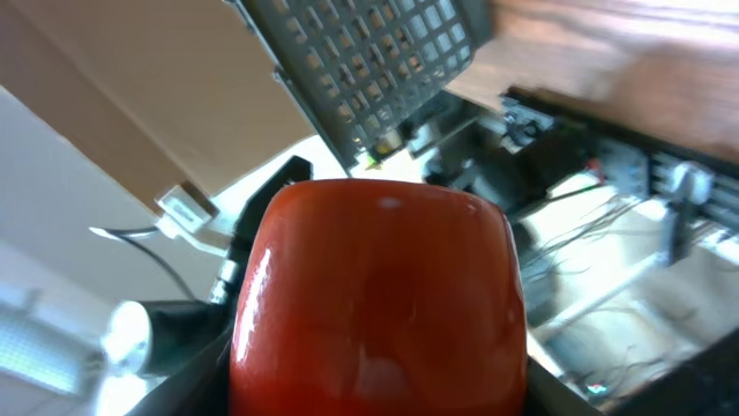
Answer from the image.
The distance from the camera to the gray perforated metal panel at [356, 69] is 46.2 cm.
